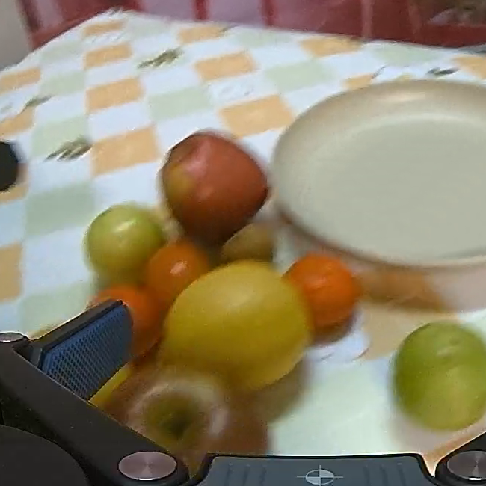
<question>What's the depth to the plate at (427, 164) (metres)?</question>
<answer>~0.364 m.</answer>
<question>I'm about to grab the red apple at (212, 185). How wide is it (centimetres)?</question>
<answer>~5.6 cm.</answer>
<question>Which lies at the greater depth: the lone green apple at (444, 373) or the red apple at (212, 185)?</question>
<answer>The red apple.</answer>
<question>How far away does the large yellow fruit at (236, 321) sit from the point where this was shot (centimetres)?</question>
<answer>~21.7 cm.</answer>
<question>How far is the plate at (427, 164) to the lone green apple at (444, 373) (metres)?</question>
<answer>~0.187 m.</answer>
